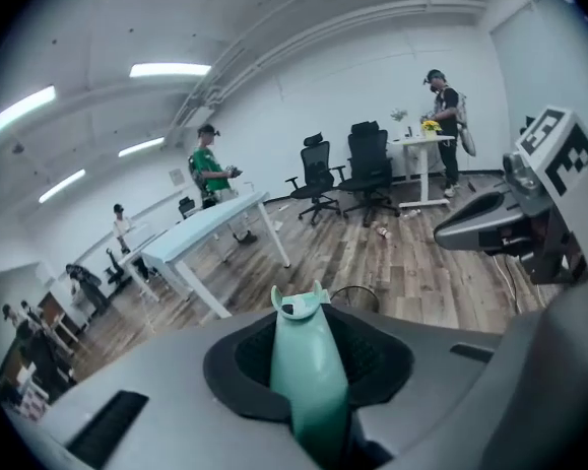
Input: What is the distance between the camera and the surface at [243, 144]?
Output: ~339.3cm
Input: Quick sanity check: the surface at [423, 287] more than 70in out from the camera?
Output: No
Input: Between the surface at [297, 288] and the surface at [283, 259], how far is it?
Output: ~32.4cm
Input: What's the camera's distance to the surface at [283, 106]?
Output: ~246.5cm
